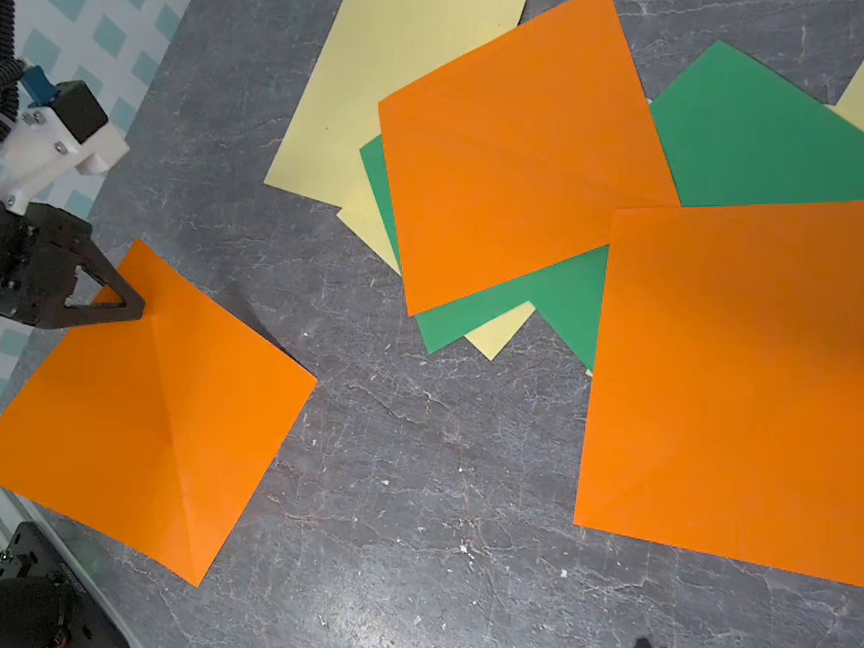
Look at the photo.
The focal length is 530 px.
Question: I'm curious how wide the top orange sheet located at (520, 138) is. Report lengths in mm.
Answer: 190 mm.

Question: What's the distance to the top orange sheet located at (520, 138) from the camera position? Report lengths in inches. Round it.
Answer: 15 in.

